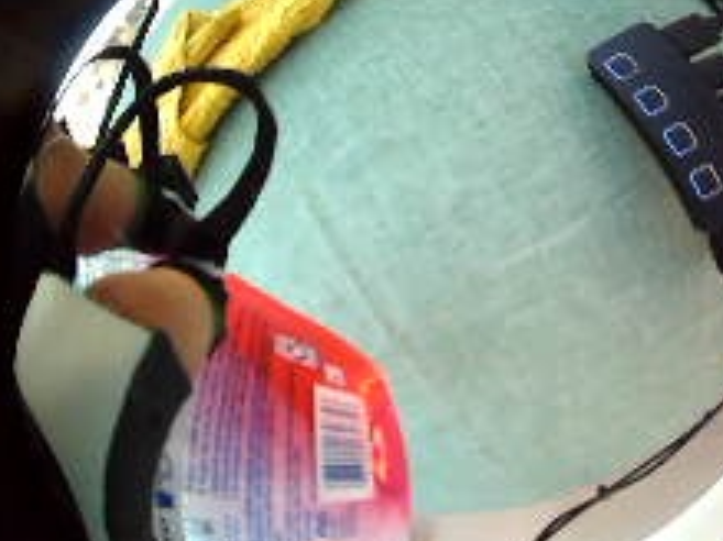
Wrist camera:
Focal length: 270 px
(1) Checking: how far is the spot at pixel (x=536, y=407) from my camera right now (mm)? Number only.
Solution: 128
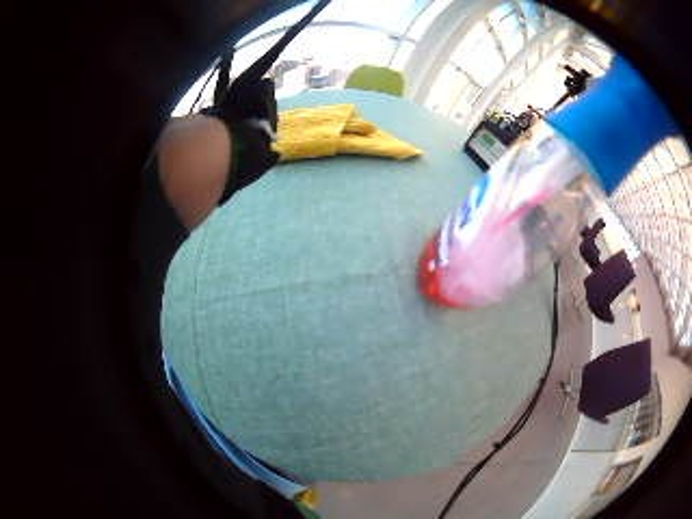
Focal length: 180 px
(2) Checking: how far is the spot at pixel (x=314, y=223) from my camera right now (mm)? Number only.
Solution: 152
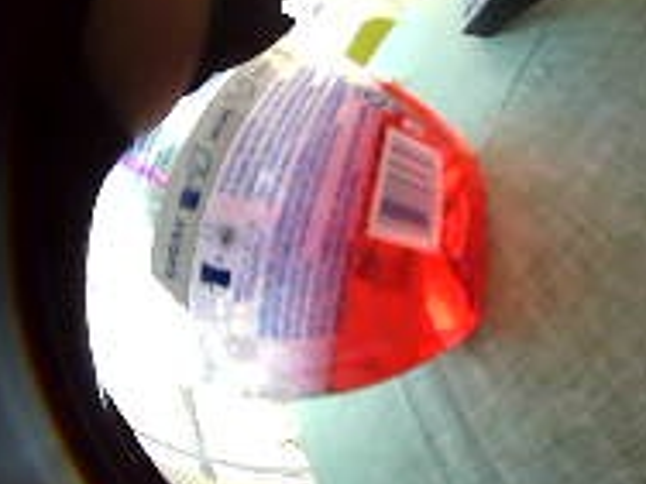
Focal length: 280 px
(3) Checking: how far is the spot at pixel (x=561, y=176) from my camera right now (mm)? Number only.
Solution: 56
